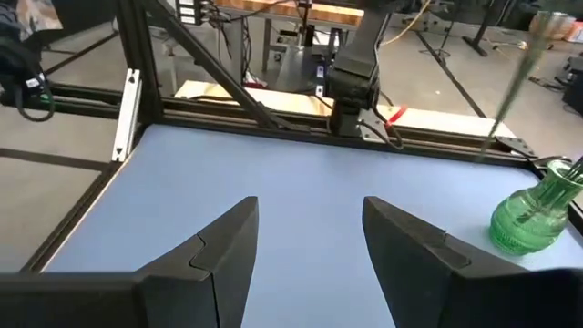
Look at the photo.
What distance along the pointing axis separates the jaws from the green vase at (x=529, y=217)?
0.226 m in the pointing direction.
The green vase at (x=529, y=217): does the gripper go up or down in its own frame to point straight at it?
Go down.
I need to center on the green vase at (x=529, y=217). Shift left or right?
Going by the photo, right.
